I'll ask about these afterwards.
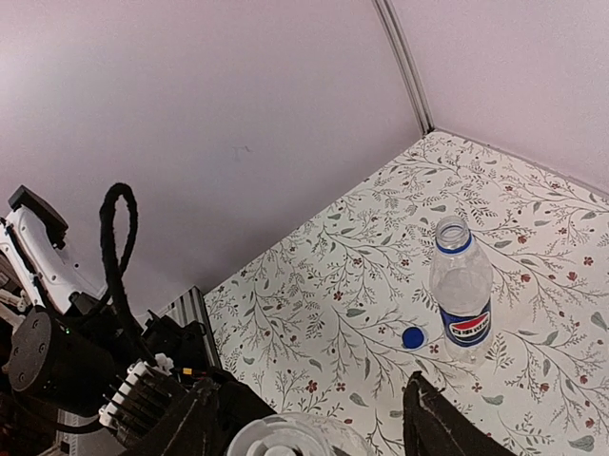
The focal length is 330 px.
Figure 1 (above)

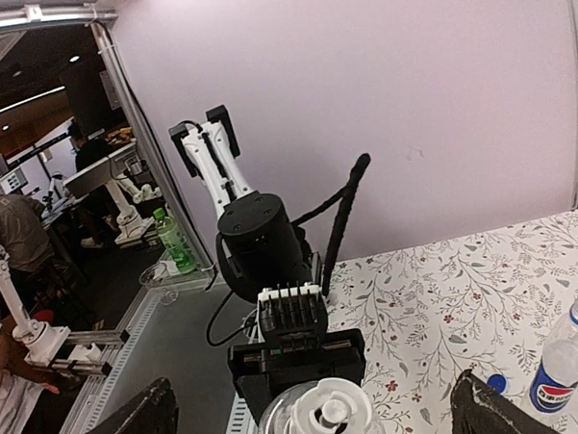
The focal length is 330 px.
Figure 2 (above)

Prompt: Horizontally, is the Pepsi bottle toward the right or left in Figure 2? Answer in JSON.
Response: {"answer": "right"}

